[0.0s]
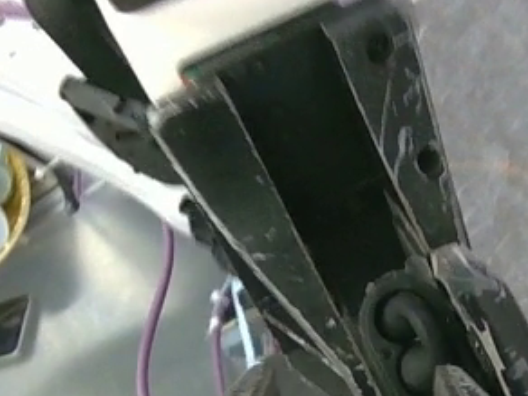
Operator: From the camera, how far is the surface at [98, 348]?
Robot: approximately 0.677 m
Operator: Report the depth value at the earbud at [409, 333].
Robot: approximately 0.176 m
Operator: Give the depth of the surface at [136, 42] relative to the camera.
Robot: approximately 0.202 m
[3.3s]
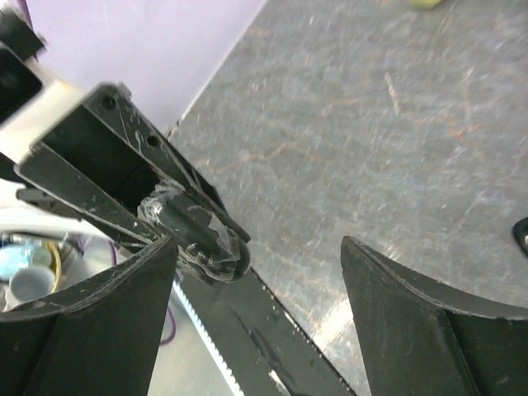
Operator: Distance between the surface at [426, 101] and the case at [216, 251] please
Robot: approximately 0.367 m
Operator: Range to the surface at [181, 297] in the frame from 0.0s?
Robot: approximately 0.650 m
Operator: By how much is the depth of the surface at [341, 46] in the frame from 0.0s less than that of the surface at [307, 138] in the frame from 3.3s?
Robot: 0.303 m
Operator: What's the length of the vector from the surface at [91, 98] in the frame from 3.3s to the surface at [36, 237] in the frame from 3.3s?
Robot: approximately 0.711 m
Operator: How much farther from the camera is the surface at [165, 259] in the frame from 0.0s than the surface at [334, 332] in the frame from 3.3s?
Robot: 0.279 m
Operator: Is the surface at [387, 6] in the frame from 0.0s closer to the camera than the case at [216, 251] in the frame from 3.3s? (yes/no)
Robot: no
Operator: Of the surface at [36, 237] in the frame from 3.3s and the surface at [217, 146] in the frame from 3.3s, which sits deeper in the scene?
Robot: the surface at [36, 237] in the frame from 3.3s
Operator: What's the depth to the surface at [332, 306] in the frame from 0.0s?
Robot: approximately 0.185 m
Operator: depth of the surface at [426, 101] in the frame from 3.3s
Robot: approximately 0.402 m
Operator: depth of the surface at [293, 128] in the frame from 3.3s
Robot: approximately 0.510 m
